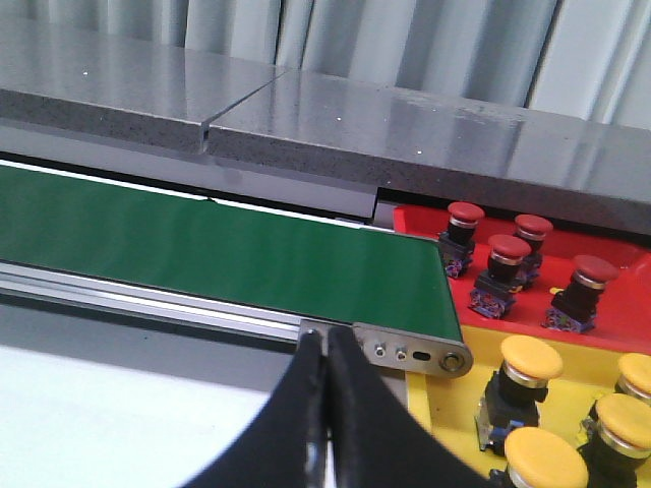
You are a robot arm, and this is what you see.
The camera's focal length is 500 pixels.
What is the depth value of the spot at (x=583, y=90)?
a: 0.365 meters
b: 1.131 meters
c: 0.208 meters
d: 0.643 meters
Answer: b
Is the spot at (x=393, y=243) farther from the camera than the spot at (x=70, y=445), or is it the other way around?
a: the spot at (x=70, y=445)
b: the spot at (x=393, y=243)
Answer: b
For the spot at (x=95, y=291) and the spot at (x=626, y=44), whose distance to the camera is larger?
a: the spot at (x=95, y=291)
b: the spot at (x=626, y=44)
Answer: b
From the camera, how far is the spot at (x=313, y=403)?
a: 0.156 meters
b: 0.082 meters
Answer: b
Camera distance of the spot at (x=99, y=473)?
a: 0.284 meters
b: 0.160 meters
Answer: a
